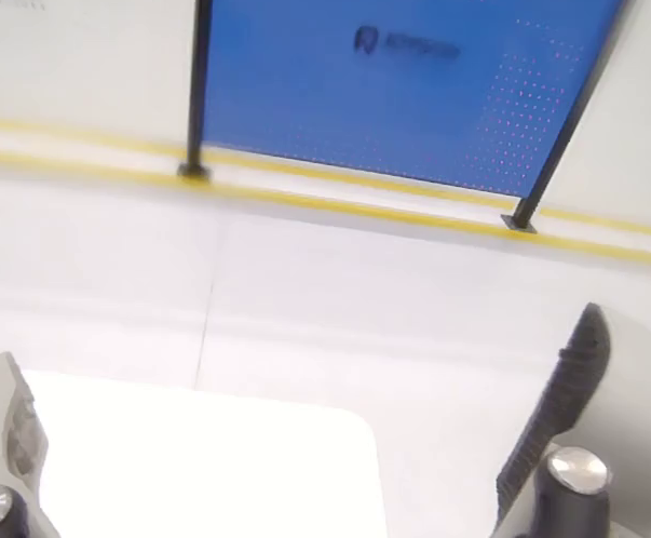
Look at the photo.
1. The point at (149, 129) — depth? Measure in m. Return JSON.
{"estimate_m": 2.10}
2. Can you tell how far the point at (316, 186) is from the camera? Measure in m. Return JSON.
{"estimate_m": 2.20}
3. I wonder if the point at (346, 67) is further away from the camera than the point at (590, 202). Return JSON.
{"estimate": false}
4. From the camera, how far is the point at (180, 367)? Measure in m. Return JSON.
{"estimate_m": 1.29}
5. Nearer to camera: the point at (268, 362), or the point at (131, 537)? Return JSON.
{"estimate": "point at (131, 537)"}
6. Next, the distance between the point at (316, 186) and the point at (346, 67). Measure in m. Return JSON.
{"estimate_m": 0.46}
